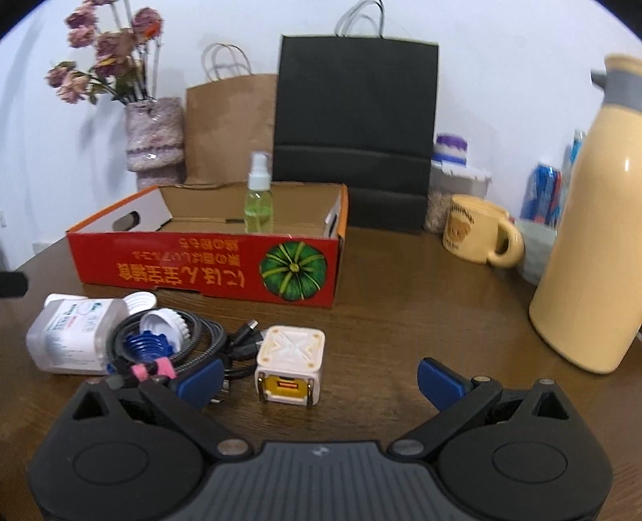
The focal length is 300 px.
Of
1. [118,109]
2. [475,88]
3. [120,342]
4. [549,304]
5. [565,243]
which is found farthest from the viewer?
[118,109]

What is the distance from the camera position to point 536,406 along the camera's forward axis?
66 mm

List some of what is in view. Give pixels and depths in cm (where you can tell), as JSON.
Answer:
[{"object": "coiled cable", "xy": [196, 334]}, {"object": "plug cube", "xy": [290, 363], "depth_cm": 17.3}, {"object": "blue-and-white cap", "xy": [159, 333], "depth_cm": 19.7}]

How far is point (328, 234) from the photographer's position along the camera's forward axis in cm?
36.7

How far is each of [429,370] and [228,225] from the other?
1.351 feet

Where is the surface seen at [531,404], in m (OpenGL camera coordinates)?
(0.060, -0.033, -0.065)

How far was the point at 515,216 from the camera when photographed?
53.1cm

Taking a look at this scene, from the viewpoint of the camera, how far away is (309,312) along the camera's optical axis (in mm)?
272

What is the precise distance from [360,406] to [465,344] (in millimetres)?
119

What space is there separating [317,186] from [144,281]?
0.281 metres

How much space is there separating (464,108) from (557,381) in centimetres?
50.0

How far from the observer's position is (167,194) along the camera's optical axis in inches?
17.80

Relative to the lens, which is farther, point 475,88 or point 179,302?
point 475,88

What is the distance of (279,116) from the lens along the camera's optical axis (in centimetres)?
41.6

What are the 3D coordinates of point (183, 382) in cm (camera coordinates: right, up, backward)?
(-5.0, -3.3, -9.5)

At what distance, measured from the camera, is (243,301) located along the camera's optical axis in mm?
280

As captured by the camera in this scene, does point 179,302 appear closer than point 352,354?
No

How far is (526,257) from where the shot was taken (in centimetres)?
33.8
